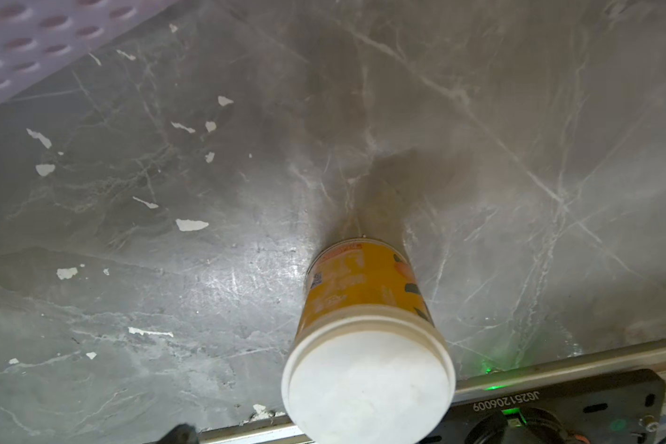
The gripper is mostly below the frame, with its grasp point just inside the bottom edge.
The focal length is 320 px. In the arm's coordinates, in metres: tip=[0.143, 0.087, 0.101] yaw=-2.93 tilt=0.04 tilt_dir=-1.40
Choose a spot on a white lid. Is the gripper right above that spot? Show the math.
White lid: pixel (367, 382)
Where the gripper would land: (344, 377)
Error right in the picture ≈ 0.009 m
Error up in the picture ≈ -0.002 m
Picture right, in the arm's axes = (cos(yaw), sin(yaw)) = (cos(-2.93), sin(-2.93)) = (-0.978, -0.210)
Picture up, in the arm's axes = (-sin(yaw), cos(yaw)) = (0.210, -0.978)
Move = error right × picture right + error up × picture up = 0.009 × (-0.978, -0.210) + (-0.002) × (0.210, -0.978) = (-0.009, 0.000) m
Goal = tip + move = (0.143, 0.087) + (-0.009, 0.000) = (0.134, 0.087) m
Distance to move = √((-0.009)² + 0.000²) = 0.009 m
Lined up (within 0.02 m)? 0.009 < 0.02, so yes
